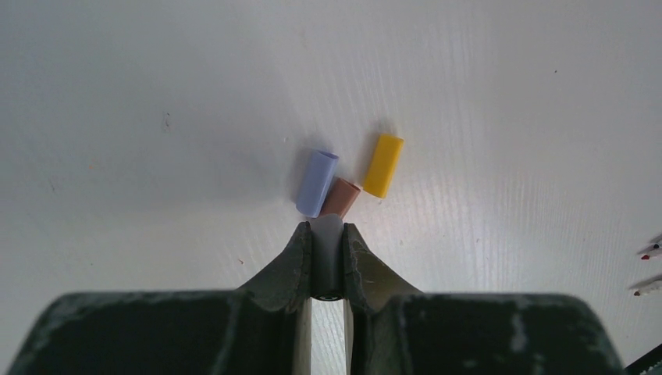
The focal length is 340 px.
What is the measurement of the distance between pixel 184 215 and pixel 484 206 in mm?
173

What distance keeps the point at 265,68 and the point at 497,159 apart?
0.145m

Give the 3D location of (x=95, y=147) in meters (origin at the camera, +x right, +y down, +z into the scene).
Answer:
(-0.087, -0.015, 0.122)

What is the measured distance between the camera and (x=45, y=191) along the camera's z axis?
12.2cm

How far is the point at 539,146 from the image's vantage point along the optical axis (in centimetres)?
20.9

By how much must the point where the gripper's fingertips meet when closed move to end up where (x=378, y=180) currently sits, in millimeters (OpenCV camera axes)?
(24, -22, 18)

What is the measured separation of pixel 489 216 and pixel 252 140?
0.522ft

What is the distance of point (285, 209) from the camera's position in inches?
6.33

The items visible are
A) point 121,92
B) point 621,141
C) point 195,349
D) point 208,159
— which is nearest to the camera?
point 195,349

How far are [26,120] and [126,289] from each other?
77 mm

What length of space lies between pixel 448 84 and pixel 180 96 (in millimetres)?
124

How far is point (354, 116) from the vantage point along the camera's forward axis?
15.5cm

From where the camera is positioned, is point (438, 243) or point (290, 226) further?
point (438, 243)

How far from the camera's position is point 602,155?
0.236 meters

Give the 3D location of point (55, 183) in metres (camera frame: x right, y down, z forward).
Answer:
(-0.102, -0.002, 0.122)

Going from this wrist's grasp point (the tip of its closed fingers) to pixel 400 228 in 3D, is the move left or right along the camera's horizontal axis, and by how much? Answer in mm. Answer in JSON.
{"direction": "right", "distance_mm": 41}

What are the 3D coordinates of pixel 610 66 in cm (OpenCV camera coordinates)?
(17.1, -7.5, 20.4)

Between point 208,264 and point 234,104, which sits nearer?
point 234,104

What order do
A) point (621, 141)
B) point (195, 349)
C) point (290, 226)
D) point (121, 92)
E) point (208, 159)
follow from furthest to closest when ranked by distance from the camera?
point (621, 141) > point (290, 226) > point (208, 159) > point (121, 92) > point (195, 349)

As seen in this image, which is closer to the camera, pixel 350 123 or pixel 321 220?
pixel 321 220

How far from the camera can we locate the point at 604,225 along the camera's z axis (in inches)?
10.73

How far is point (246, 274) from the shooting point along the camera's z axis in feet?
0.547

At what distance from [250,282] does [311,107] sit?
0.087 m

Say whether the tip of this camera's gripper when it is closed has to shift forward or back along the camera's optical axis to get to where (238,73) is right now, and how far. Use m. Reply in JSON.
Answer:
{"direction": "back", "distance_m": 0.019}

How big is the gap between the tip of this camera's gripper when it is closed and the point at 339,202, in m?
0.018

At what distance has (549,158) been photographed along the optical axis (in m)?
0.217

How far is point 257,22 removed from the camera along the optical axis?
0.126 meters
